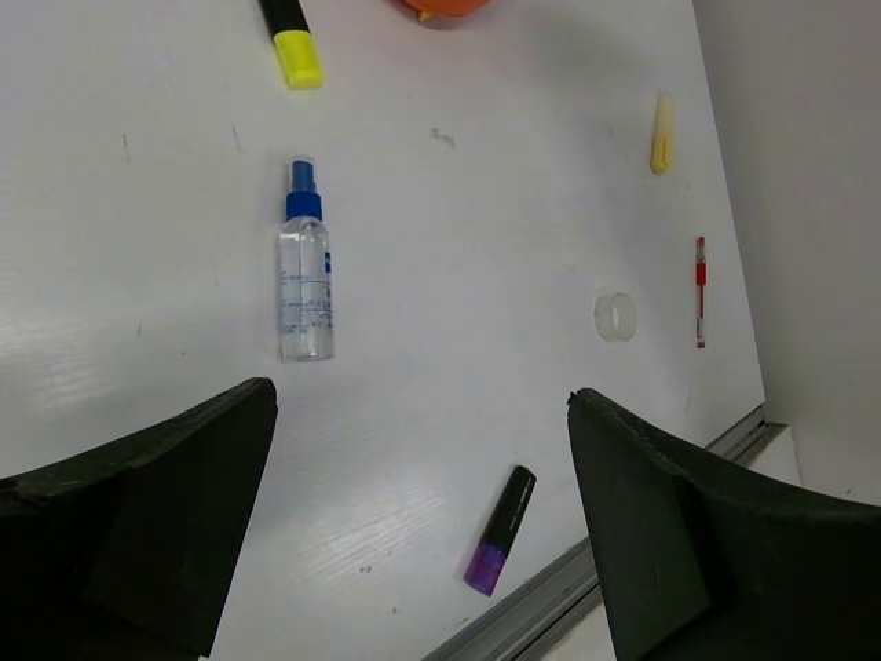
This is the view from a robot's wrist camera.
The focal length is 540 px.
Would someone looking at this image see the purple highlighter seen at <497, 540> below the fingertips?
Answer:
yes
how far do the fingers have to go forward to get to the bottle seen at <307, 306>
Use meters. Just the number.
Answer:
0.142
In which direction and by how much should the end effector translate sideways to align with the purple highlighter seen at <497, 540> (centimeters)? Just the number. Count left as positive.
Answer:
-5.1
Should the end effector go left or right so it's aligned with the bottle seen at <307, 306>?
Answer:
left
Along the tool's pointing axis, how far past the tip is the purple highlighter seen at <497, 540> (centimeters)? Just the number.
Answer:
6.5
